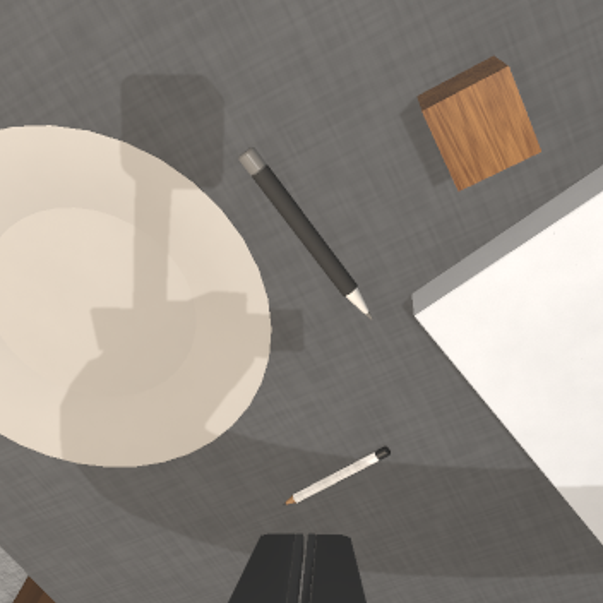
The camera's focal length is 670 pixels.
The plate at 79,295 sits 31.7 cm from the gripper's fingertips.
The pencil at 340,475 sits 33.3 cm from the gripper's fingertips.
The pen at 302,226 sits 25.9 cm from the gripper's fingertips.
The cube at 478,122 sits 23.4 cm from the gripper's fingertips.
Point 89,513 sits 41.3 cm from the gripper's fingertips.
